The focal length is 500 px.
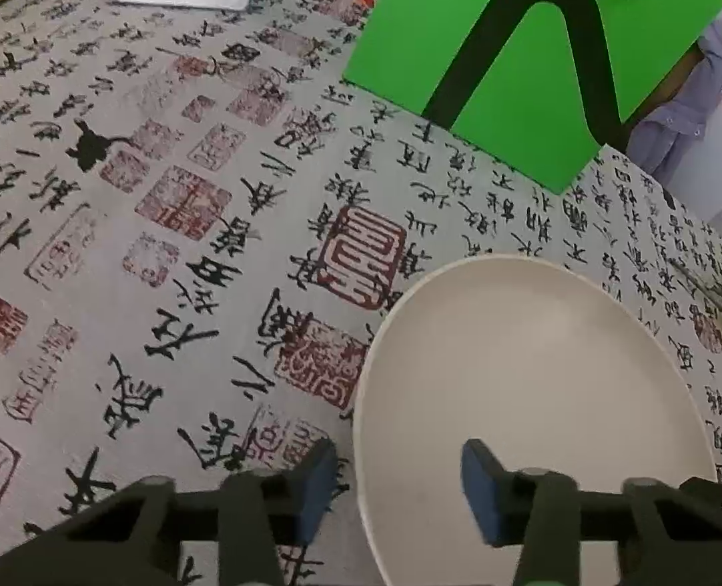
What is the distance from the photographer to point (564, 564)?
0.060 metres

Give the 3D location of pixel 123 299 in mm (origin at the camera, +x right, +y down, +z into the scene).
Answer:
(-97, 1, 186)

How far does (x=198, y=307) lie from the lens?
7.76 inches

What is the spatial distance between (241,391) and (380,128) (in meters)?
0.198

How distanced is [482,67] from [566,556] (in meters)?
0.303

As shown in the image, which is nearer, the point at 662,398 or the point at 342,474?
the point at 342,474

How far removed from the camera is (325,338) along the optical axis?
21.1 cm

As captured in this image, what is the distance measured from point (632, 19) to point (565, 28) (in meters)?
0.043

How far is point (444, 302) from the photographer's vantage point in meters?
0.220

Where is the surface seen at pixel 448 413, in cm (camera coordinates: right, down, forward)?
(3.8, 5.2, 21.1)

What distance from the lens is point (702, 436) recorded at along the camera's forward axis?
0.730 feet

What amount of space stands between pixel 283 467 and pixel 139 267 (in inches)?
3.99

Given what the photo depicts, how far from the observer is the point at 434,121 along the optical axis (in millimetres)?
334

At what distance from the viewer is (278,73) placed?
30.6cm

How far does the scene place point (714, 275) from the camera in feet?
1.313

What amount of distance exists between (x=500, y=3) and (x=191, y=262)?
232 millimetres

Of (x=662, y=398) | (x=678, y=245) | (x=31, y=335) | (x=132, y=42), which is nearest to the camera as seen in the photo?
(x=31, y=335)

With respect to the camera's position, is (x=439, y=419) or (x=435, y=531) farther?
(x=439, y=419)

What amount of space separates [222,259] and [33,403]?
0.102 m

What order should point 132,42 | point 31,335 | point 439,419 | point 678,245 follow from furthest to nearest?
1. point 678,245
2. point 132,42
3. point 439,419
4. point 31,335

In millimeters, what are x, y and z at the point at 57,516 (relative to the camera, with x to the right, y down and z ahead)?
(-105, 72, 134)

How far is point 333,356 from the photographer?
207mm
